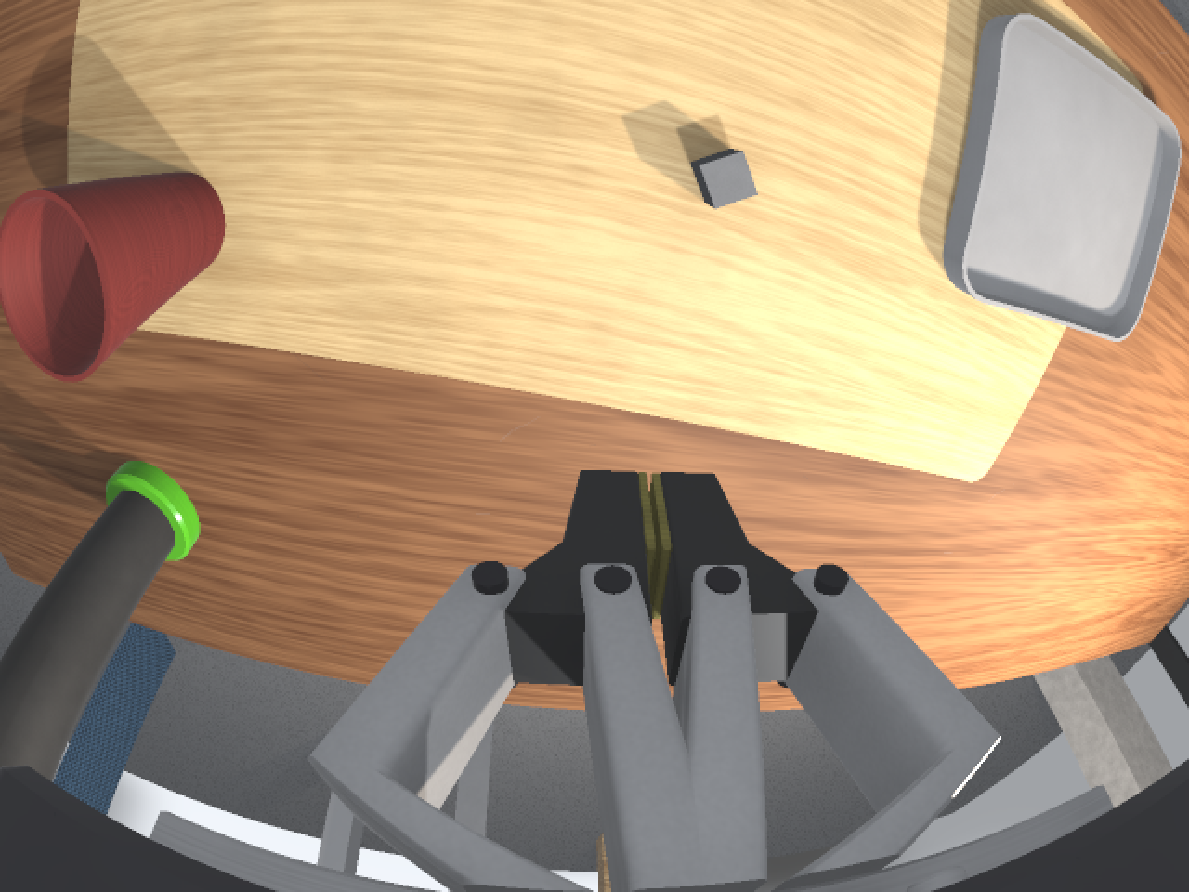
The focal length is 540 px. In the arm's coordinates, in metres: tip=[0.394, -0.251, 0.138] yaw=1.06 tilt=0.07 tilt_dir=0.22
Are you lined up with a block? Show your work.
Block: pixel (723, 177)
Going straight down, the gripper lands at: (598, 250)
Offset right in the picture ≈ 0.053 m
Offset up in the picture ≈ 0.042 m
Picture right, in the arm's axes = (cos(yaw), sin(yaw)) = (cos(1.06), sin(1.06)) = (0.489, 0.872)
Picture up, in the arm's axes = (-sin(yaw), cos(yaw)) = (-0.872, 0.489)
Move = offset right × picture right + offset up × picture up = 0.053 × (0.489, 0.872) + 0.042 × (-0.872, 0.489) = (-0.011, 0.067) m
Target = tip + move = (0.394, -0.251) + (-0.011, 0.067) = (0.383, -0.184) m
Length of the move = √((-0.011)² + 0.067²) = 0.068 m
Lined up (within 0.02 m)? 0.068 ≥ 0.02, so no
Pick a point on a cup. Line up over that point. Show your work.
Cup: pixel (130, 253)
Going straight down, the gripper lands at: (598, 250)
Offset right in the picture ≈ -0.194 m
Offset up in the picture ≈ 0.035 m
Picture right, in the arm's axes = (cos(yaw), sin(yaw)) = (cos(1.06), sin(1.06)) = (0.489, 0.872)
Picture up, in the arm's axes = (-sin(yaw), cos(yaw)) = (-0.872, 0.489)
Move = offset right × picture right + offset up × picture up = -0.194 × (0.489, 0.872) + 0.035 × (-0.872, 0.489) = (-0.125, -0.152) m
Target = tip + move = (0.394, -0.251) + (-0.125, -0.152) = (0.269, -0.403) m
Length of the move = √((-0.125)² + (-0.152)²) = 0.197 m
Lined up before the move (within 0.02 m)? 0.197 ≥ 0.02, so no
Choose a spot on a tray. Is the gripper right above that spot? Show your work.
Tray: pixel (1059, 183)
Going straight down, the gripper lands at: (598, 250)
Offset right in the picture ≈ 0.285 m
Offset up in the picture ≈ 0.085 m
Picture right, in the arm's axes = (cos(yaw), sin(yaw)) = (cos(1.06), sin(1.06)) = (0.489, 0.872)
Picture up, in the arm's axes = (-sin(yaw), cos(yaw)) = (-0.872, 0.489)
Move = offset right × picture right + offset up × picture up = 0.285 × (0.489, 0.872) + 0.085 × (-0.872, 0.489) = (0.065, 0.290) m
Target = tip + move = (0.394, -0.251) + (0.065, 0.290) = (0.459, 0.039) m
Length of the move = √(0.065² + 0.290²) = 0.297 m
Lined up (within 0.02 m)? 0.297 ≥ 0.02, so no
